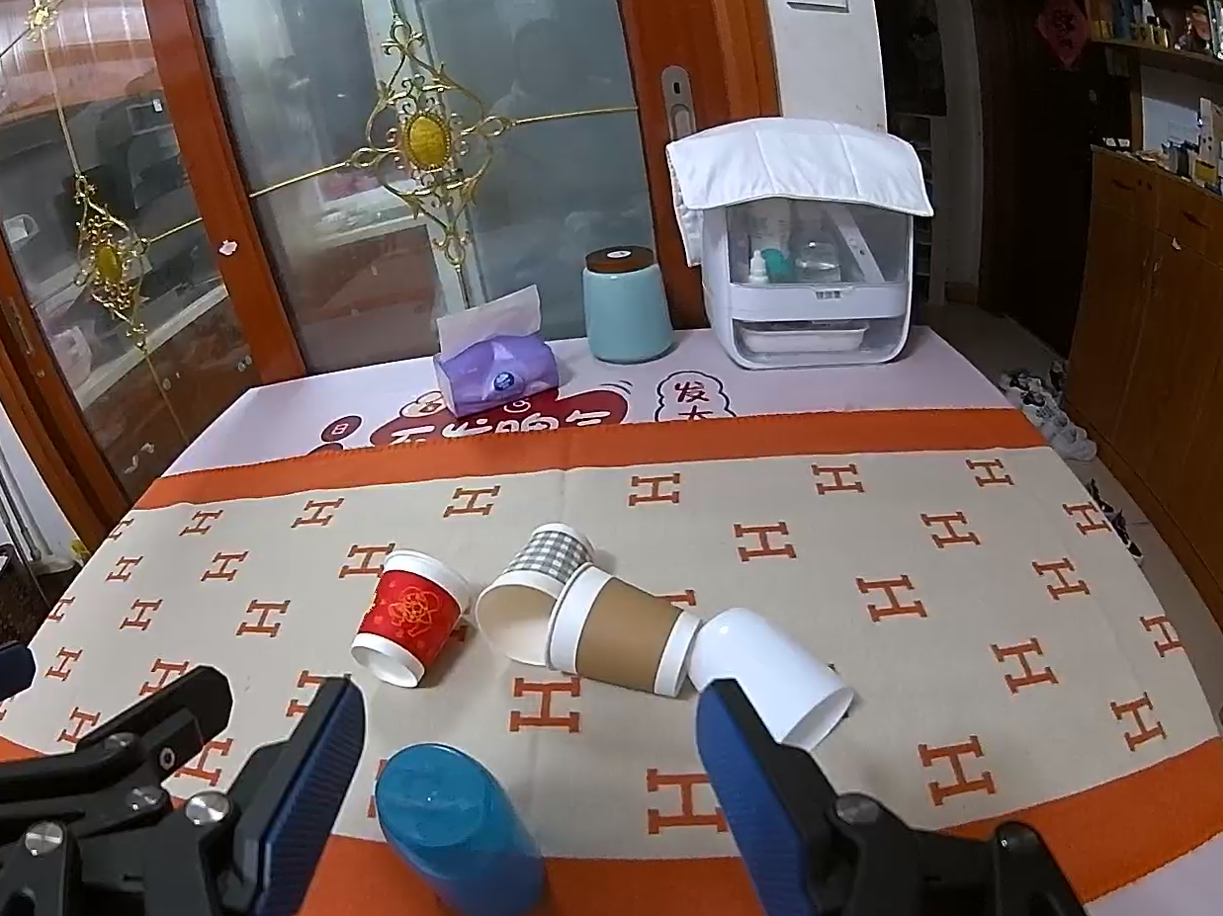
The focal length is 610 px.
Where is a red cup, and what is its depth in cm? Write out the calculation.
Position in the image: (420, 599)
Opposite edges: (372, 599), (445, 640)
Apparent span = √((445 − 372)² + (640 − 599)²) = 84 px
True span ≈ 5.6 cm
Distance from the camera = focal length × true span ÷ apparent span = 610 × 5.6 ÷ 84 = 40.7 cm
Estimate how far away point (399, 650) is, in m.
0.38
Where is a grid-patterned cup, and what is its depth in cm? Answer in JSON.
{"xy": [514, 608], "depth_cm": 38.3}
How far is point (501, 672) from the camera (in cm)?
40.3
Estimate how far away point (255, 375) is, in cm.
105.8
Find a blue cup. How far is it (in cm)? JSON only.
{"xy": [448, 817], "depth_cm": 22.8}
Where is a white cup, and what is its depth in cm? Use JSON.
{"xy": [794, 693], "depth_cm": 28.7}
